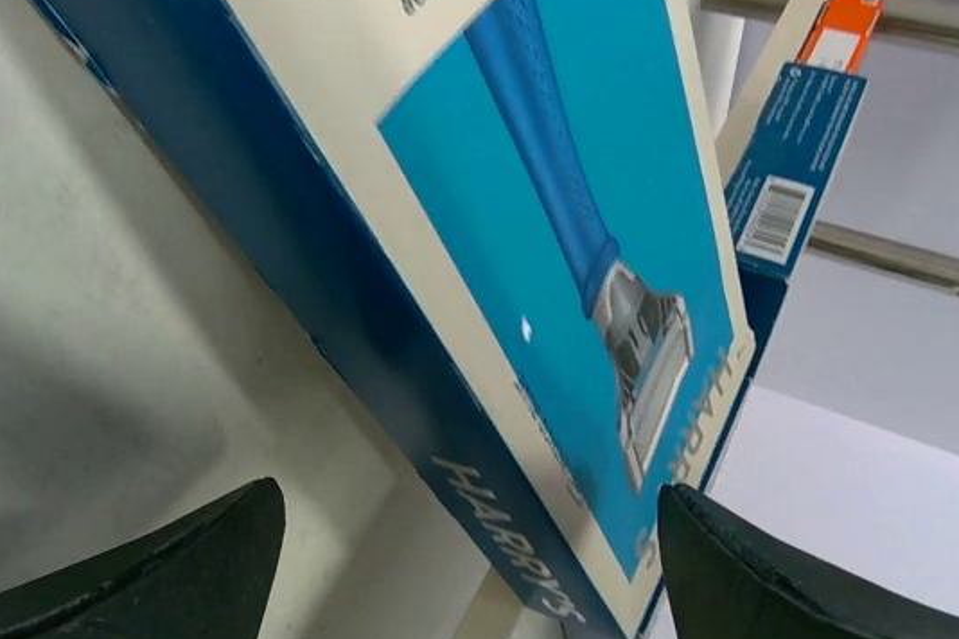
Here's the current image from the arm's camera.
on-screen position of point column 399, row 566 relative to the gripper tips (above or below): below
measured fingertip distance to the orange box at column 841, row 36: 12.4 in
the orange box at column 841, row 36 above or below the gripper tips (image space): above
